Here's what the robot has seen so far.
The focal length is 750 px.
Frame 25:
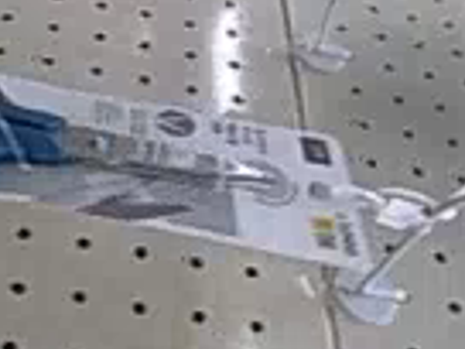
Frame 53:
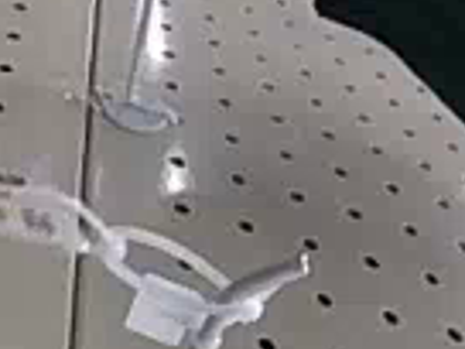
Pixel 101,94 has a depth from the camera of 336 millimetres.
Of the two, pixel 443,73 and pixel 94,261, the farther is pixel 443,73.
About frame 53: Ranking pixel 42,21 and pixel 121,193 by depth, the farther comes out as pixel 42,21.
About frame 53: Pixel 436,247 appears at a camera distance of 367 millimetres.
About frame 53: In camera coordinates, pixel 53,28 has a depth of 360 millimetres.
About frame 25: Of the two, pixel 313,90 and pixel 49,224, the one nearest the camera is pixel 49,224.
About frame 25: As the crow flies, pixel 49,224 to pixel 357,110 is 218 millimetres.
